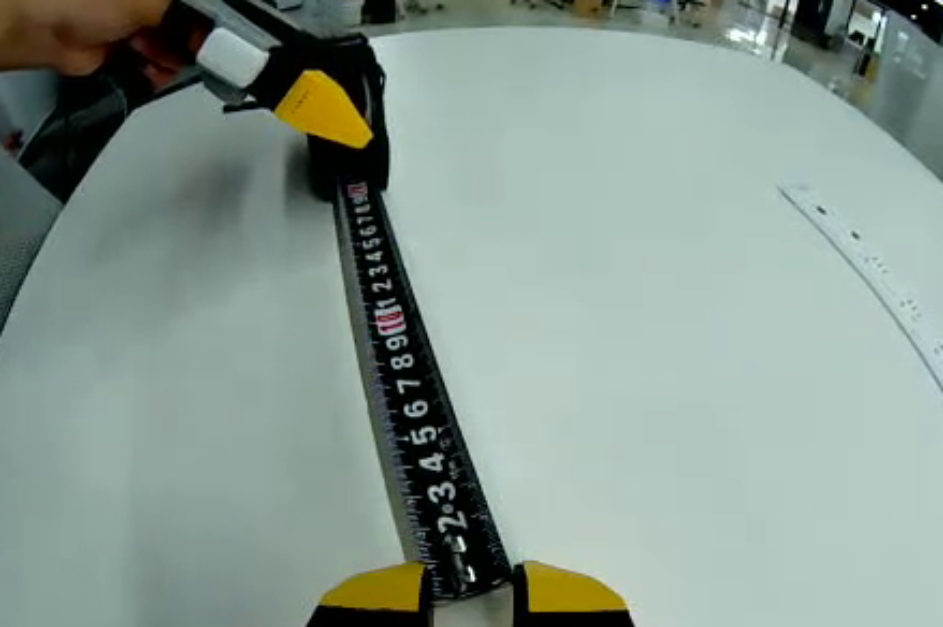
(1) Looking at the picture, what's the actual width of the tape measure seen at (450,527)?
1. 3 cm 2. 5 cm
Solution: 1.
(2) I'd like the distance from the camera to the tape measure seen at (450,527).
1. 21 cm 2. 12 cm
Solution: 2.
